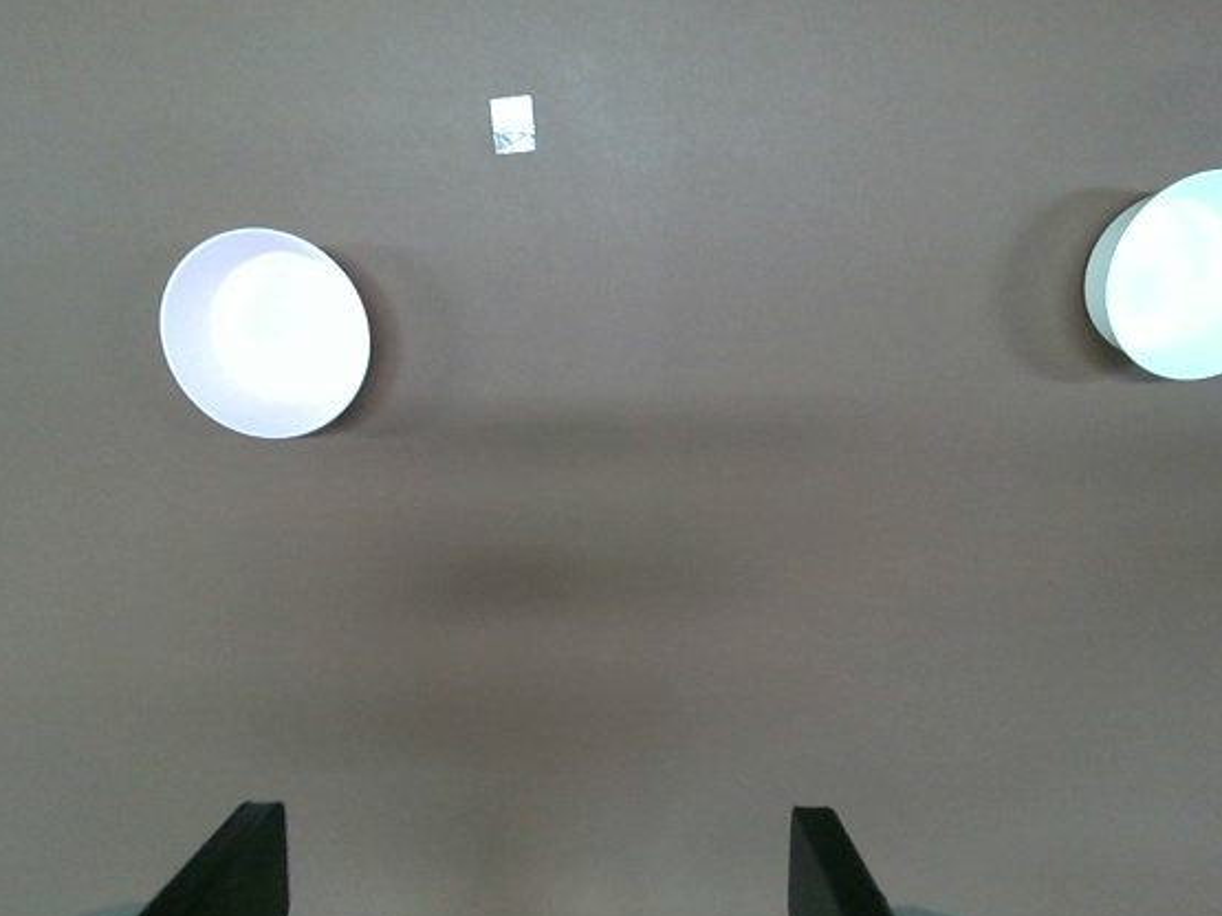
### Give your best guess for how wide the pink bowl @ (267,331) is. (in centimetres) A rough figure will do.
12 centimetres

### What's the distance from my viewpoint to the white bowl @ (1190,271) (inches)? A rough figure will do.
20 inches

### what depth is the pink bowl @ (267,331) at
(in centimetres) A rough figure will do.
52 centimetres

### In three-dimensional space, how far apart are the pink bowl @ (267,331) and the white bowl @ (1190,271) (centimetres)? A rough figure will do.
56 centimetres

